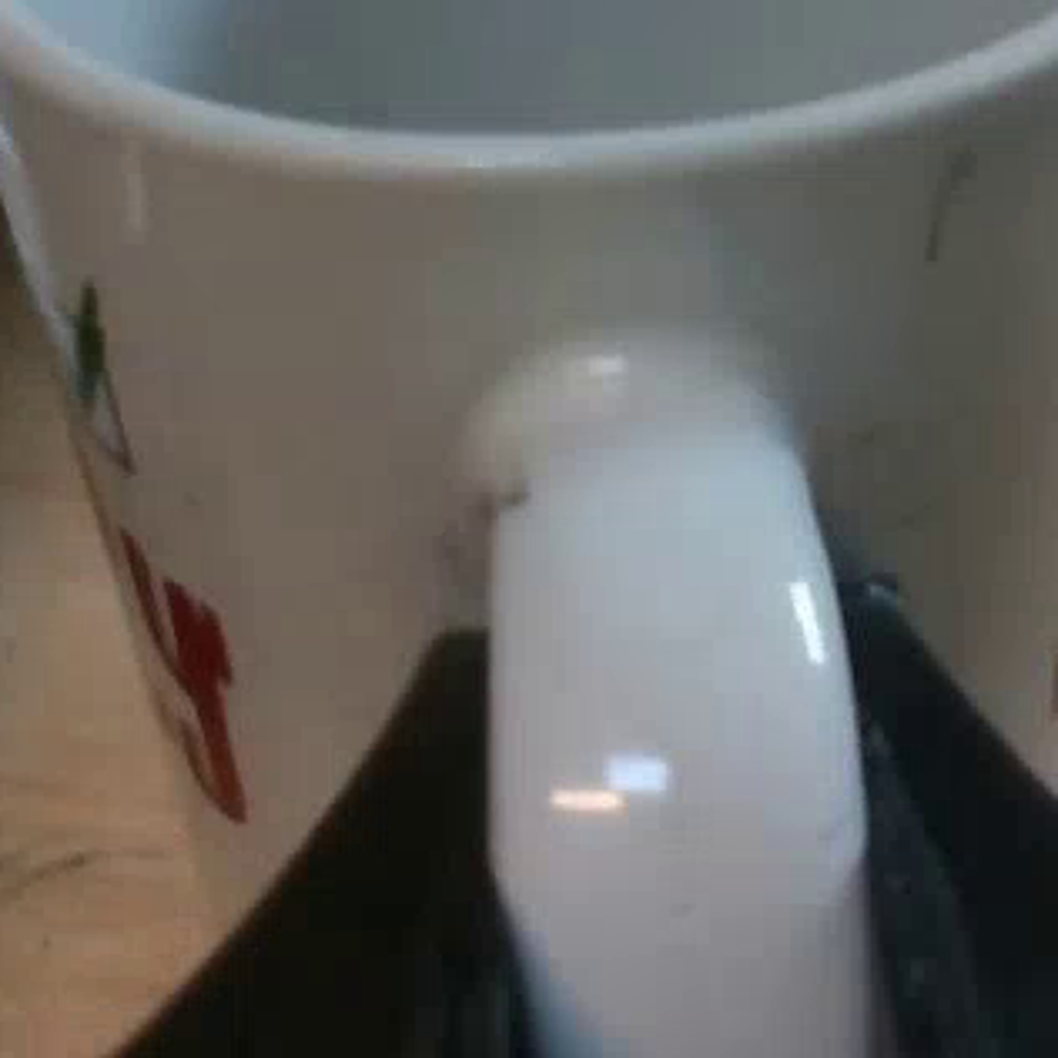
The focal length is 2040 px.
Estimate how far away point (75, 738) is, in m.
0.198
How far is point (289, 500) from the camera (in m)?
0.121
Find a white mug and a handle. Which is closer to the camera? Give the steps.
White mug: pixel (590, 75), depth ~ 18.1 cm
Handle: pixel (674, 704), depth ~ 8.7 cm
Comparison: 8.7 < 18.1
Closer to the camera: handle
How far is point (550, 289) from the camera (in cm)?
10.8
